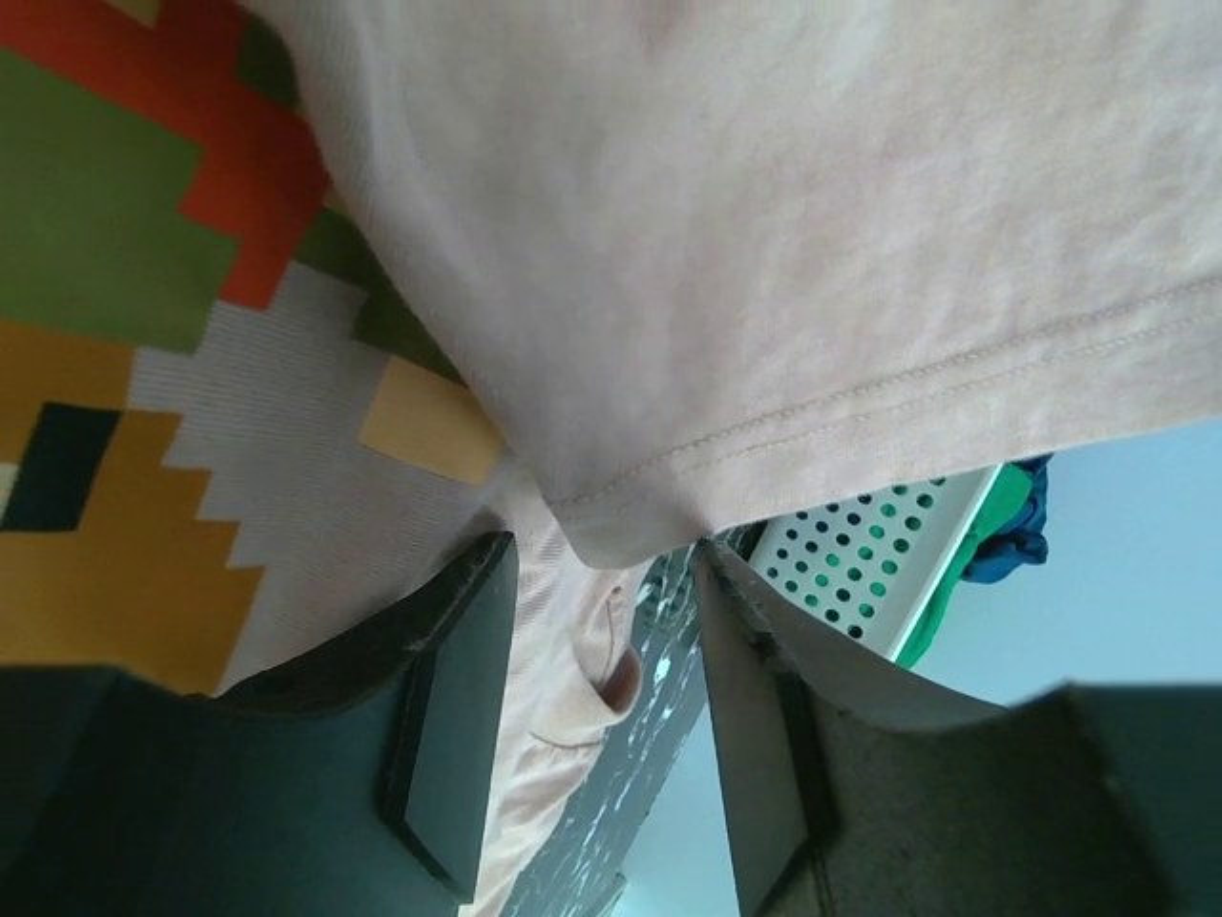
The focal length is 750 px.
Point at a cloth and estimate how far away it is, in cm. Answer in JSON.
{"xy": [1020, 543], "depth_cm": 44.5}
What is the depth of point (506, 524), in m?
0.148
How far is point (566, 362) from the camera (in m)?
0.119
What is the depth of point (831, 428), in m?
0.148
